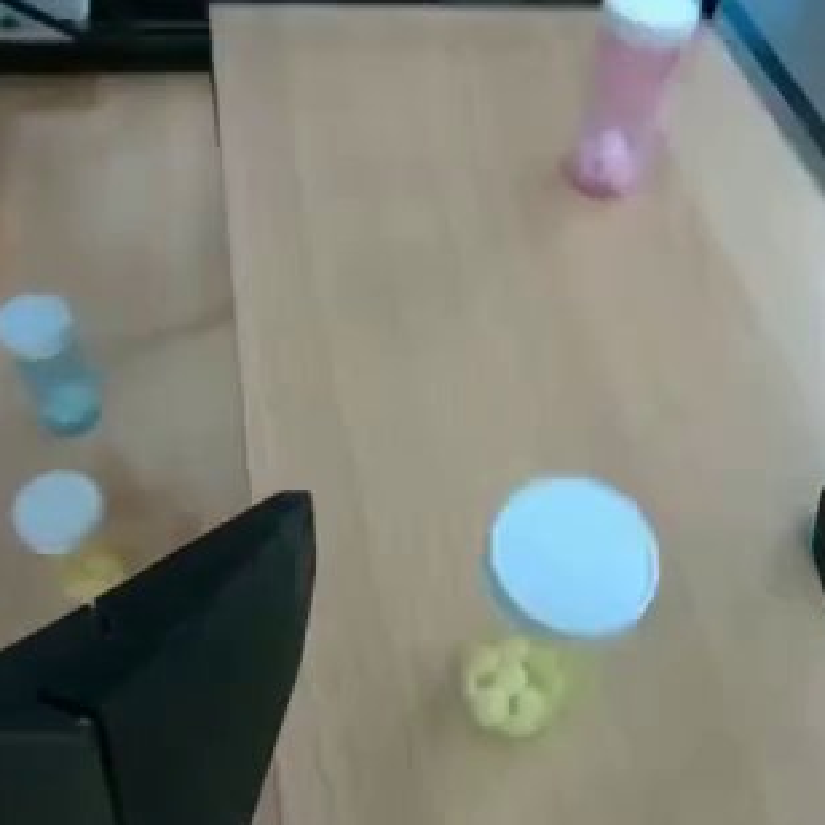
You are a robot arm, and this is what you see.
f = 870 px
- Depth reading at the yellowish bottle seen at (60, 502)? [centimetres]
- I'd say 28.0 cm.
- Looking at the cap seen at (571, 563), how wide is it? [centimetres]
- That'd be about 2.6 cm.
